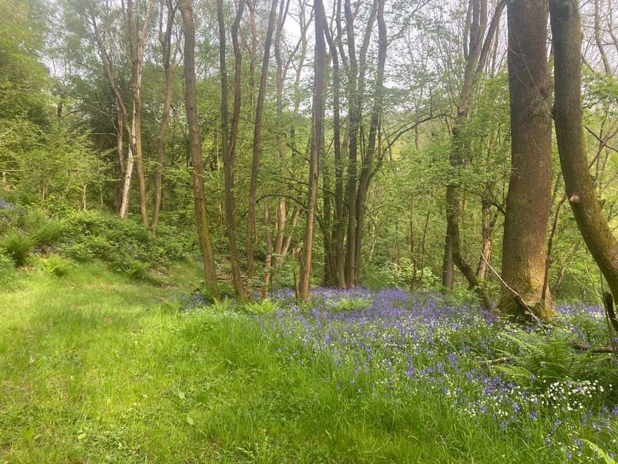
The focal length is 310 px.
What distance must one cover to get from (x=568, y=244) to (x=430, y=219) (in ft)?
16.2

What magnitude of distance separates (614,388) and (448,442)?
5.54 feet

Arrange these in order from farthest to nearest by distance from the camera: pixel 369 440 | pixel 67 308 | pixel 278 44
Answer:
pixel 278 44 > pixel 67 308 > pixel 369 440

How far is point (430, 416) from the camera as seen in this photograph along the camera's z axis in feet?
8.64

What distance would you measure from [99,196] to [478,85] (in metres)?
24.8

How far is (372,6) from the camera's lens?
10.3m

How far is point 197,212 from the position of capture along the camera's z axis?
298 inches

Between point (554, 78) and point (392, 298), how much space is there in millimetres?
5643

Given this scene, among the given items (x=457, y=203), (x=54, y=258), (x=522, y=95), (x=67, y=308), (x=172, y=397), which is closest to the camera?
(x=172, y=397)

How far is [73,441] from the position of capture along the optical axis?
2553 millimetres

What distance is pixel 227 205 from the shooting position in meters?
8.14

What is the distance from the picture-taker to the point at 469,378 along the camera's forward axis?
3.07m

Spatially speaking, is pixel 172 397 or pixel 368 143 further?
pixel 368 143

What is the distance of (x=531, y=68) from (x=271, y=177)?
747 cm

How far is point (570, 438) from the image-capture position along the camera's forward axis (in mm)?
2197

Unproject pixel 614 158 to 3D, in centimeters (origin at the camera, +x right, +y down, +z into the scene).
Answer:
(476, -114, 482)

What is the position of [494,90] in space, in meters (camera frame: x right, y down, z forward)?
(4.28, -3.25, 7.13)

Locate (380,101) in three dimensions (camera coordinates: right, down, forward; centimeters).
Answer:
(212, -384, 913)

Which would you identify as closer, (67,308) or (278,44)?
(67,308)

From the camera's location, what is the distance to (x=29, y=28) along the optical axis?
18.2 m

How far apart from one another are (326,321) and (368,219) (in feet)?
35.7

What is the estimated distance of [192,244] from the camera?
17.5 meters
